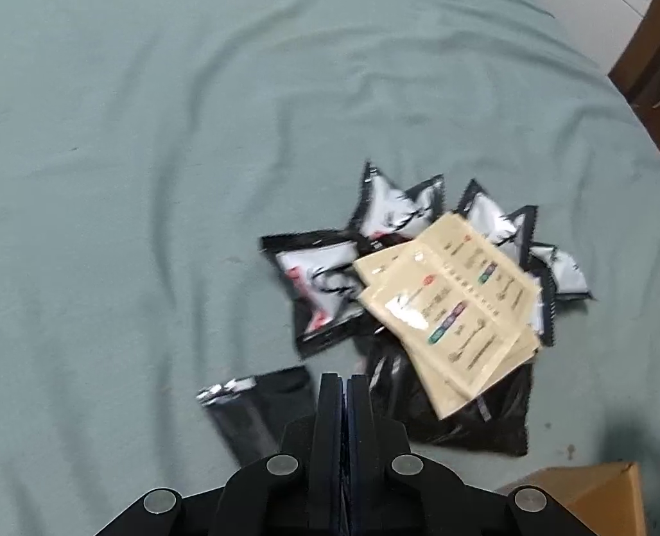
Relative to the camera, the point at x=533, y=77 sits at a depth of 0.39m.
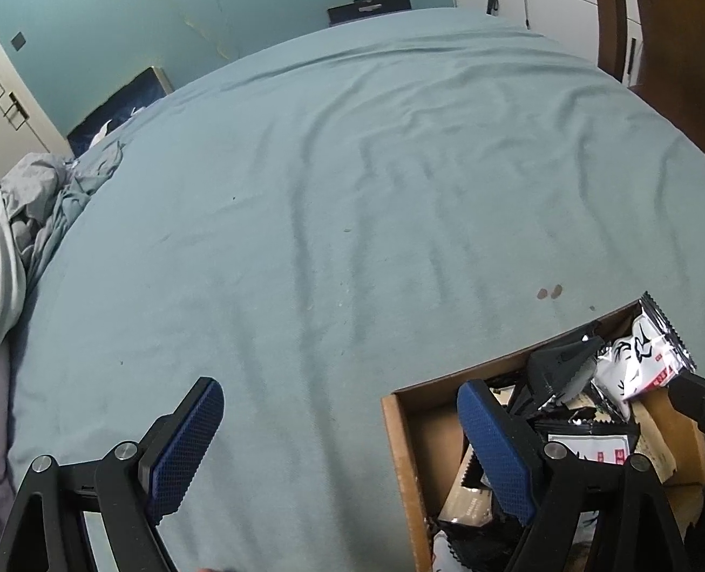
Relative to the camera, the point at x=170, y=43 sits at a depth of 1.15m.
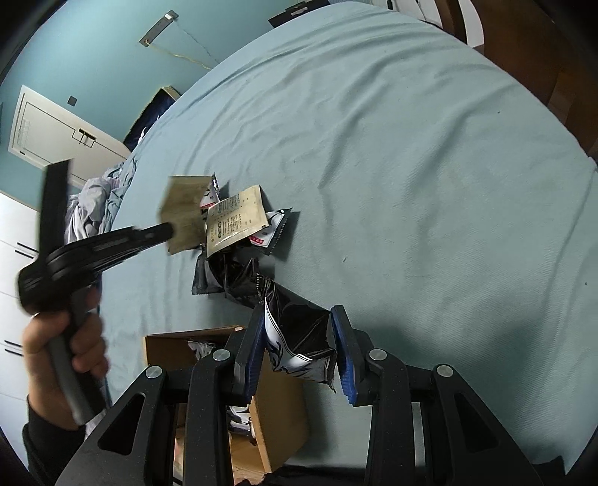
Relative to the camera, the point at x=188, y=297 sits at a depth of 0.30m.
